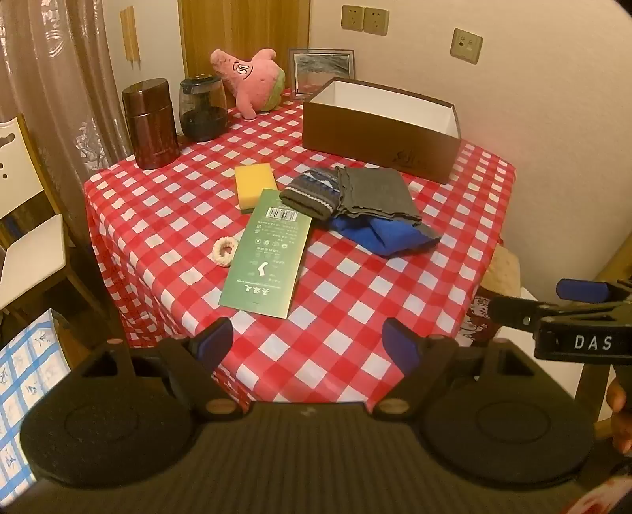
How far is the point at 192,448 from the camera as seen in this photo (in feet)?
0.140

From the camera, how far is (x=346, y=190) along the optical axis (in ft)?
1.573

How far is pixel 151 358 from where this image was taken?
2.95 inches

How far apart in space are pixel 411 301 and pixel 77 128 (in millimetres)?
1575

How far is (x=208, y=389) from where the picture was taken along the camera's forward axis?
0.207 ft

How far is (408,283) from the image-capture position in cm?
40.9

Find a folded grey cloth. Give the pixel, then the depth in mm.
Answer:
(375, 194), 475 mm

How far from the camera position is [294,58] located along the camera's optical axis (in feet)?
2.517

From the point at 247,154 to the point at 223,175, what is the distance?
9.4cm

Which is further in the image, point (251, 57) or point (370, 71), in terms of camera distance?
point (370, 71)

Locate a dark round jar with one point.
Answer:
(203, 109)

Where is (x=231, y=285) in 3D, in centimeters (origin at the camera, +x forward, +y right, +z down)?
(38.5, -10.2, 4.6)

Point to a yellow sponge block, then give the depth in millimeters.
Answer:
(254,186), 501 millimeters

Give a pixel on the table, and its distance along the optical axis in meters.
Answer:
(355, 293), 0.395 meters

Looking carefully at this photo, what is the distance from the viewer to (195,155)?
0.629 meters

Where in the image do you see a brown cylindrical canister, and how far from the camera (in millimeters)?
(150, 123), 519 millimeters

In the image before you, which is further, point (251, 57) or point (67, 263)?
point (67, 263)

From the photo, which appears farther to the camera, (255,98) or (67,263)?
(67,263)

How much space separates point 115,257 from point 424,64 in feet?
3.130

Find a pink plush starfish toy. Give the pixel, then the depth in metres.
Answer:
(252, 78), 0.687 metres

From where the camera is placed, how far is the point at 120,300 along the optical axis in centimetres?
71.8

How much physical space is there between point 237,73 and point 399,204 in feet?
1.861

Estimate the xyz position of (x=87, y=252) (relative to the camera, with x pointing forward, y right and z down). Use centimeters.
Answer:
(131.4, -123.5, 0.8)
